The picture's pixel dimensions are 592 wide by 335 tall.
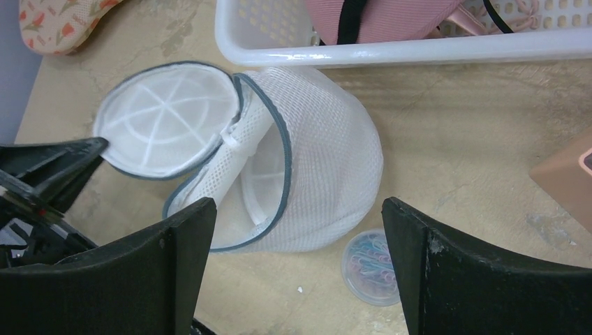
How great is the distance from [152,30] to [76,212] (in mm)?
295

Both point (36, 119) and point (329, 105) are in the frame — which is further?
point (36, 119)

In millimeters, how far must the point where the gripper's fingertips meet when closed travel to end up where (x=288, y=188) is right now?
54

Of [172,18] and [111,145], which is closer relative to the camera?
[111,145]

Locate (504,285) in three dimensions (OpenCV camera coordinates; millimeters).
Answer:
(41, 23, 61)

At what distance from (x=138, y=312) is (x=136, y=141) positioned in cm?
26.9

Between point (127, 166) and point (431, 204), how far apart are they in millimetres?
300

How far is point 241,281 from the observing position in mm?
339

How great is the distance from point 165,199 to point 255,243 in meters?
0.21

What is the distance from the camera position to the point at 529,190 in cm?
24.8

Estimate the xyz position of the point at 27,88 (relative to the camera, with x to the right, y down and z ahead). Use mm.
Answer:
(-502, -153, 545)

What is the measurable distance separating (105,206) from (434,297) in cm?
46.8

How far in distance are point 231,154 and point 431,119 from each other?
0.19 m

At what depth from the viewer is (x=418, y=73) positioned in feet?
0.95

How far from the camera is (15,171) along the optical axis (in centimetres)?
27.3

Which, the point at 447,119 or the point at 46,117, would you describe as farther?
the point at 46,117

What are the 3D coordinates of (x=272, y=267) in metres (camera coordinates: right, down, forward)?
(-0.031, 0.104, 0.326)

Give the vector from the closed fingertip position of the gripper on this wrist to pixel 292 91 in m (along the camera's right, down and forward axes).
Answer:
(-0.005, -0.072, 0.061)

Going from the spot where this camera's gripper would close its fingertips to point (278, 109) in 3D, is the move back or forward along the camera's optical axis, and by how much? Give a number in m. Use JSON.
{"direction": "forward", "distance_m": 0.052}

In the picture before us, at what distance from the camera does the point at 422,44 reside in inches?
7.43

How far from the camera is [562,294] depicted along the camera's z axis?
49 millimetres

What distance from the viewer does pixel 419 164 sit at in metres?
0.28

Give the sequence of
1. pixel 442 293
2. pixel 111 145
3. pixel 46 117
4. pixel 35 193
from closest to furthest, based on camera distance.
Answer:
pixel 442 293
pixel 35 193
pixel 111 145
pixel 46 117

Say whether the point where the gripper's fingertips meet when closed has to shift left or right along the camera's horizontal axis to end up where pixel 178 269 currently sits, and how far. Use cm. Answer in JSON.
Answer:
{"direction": "left", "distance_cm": 4.1}

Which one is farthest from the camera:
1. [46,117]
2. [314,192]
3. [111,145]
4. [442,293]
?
[46,117]

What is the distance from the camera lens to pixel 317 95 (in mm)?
218

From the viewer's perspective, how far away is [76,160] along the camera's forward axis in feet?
0.96
